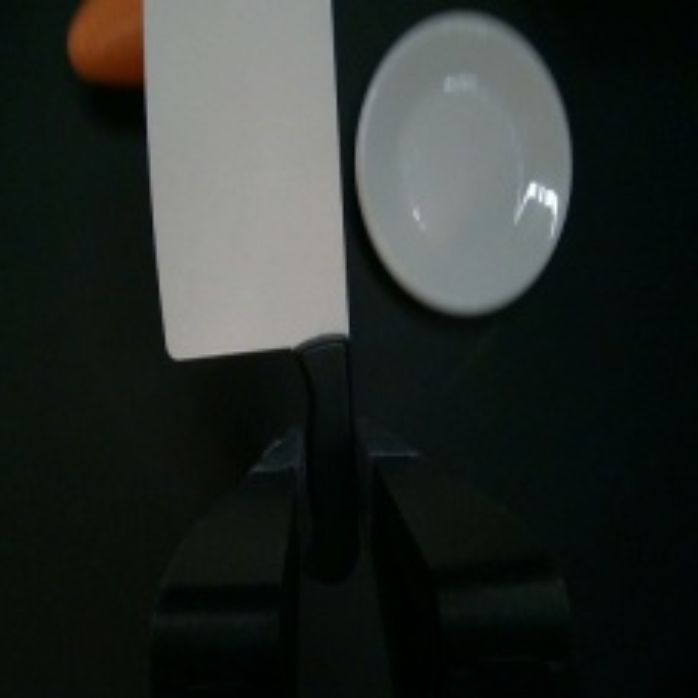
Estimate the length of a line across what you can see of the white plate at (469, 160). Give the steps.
True size: about 9.8 cm
Opposite edges: (356, 163), (570, 163)
Size in pixels = 570 - 356 = 214 px
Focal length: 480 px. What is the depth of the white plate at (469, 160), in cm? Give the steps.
Depth = focal length * true size / size in pixels = 480 * 9.8 / 214 = 22.0 cm
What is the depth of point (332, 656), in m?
0.208
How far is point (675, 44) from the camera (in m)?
0.229
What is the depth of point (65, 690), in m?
0.201
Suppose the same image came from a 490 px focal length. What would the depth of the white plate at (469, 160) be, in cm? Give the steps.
Depth = focal length * true size / size in pixels = 490 * 9.8 / 214 = 22.4 cm
